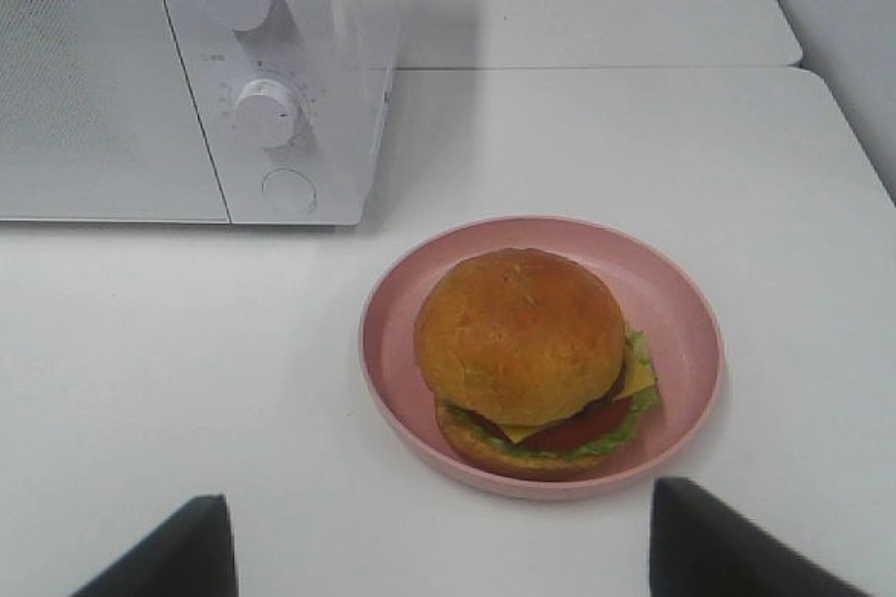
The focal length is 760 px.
What side-to-side motion aligns the claw with the pink plate near x=691, y=328?
A. 0.161 meters to the right
B. 0.161 meters to the left
A
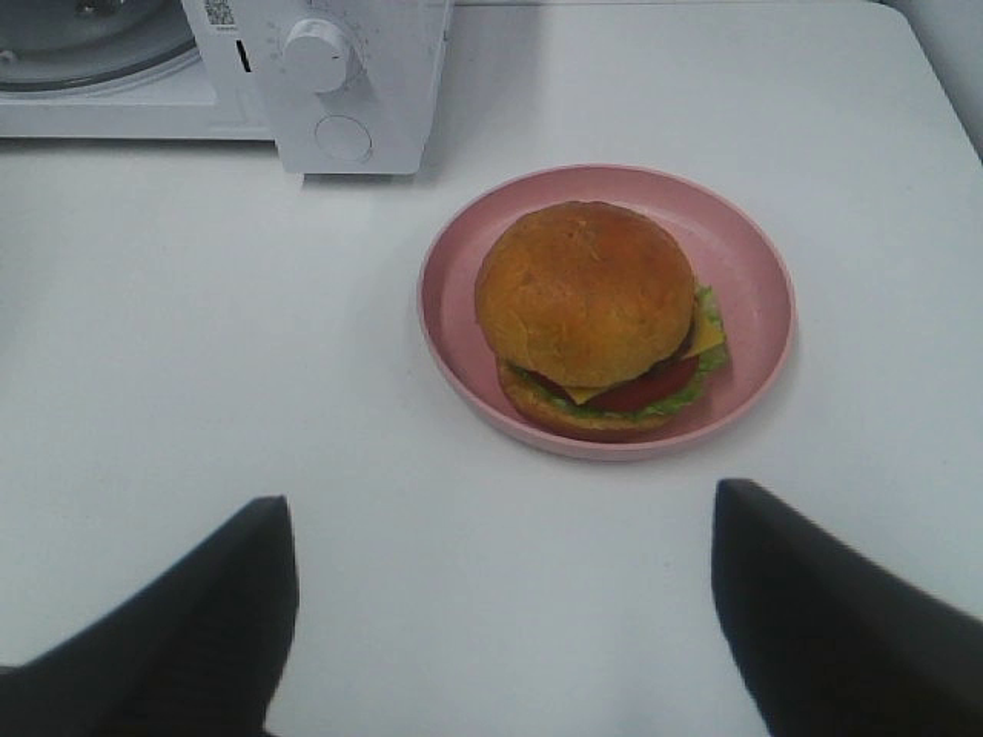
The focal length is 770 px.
What side-to-side motion aligns the claw with the burger near x=592, y=315?
A. 0.049 meters to the left
B. 0.049 meters to the right
B
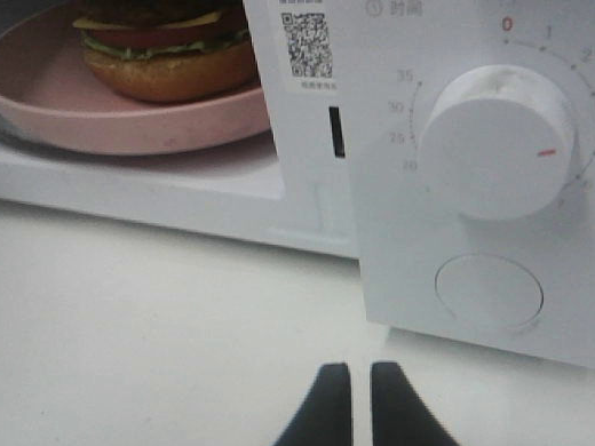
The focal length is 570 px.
What side-to-side motion aligns the claw with the dial near x=499, y=143?
A. 0.035 meters to the left
B. 0.035 meters to the right
B
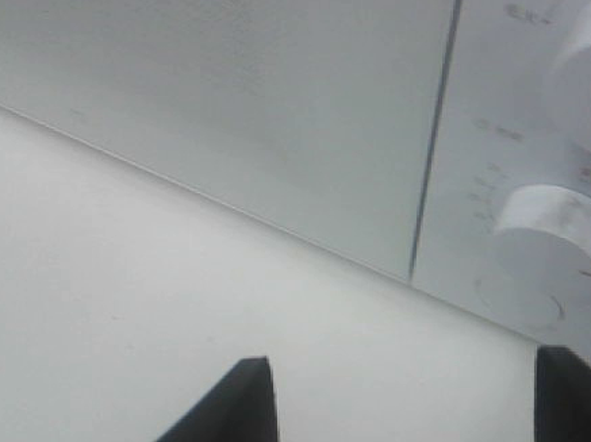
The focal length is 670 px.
What side-to-side motion aligns the claw with the round button near x=522, y=308?
A. 0.054 meters to the right
B. 0.054 meters to the left
A
